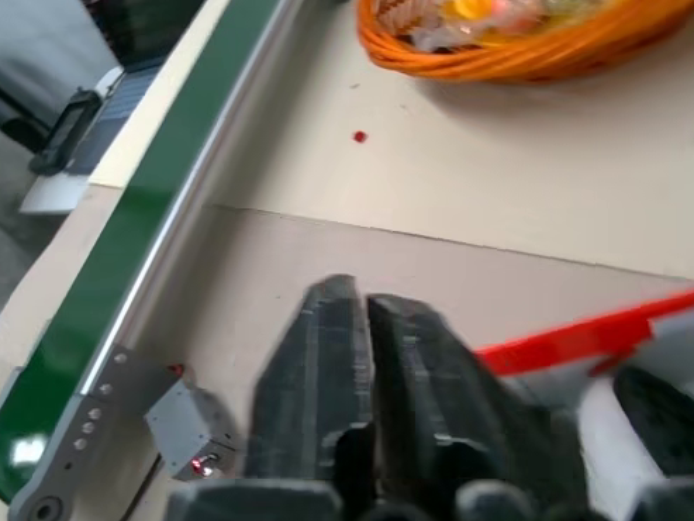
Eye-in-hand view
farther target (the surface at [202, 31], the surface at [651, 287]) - the surface at [202, 31]
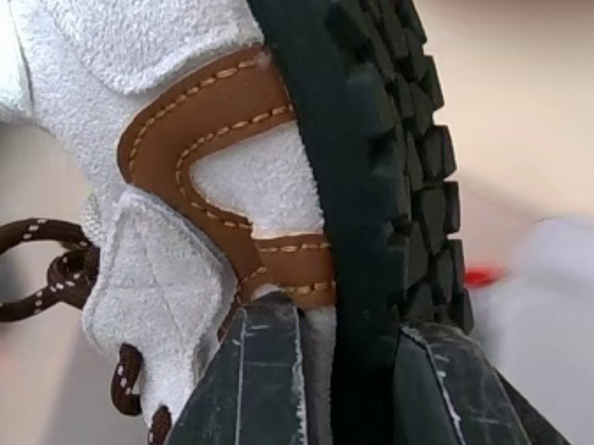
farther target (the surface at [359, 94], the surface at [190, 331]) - the surface at [190, 331]
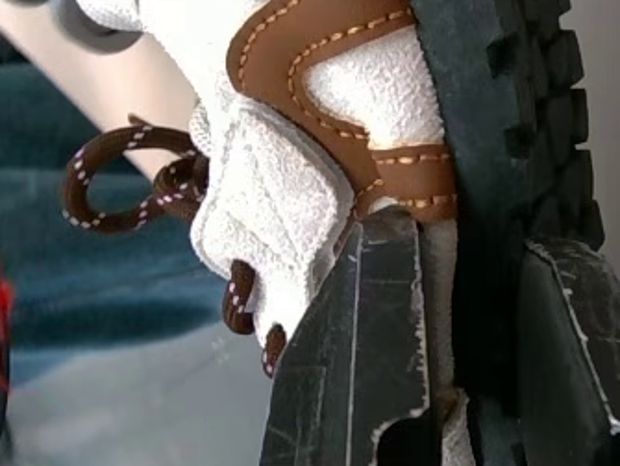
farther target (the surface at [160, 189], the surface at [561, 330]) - the surface at [160, 189]
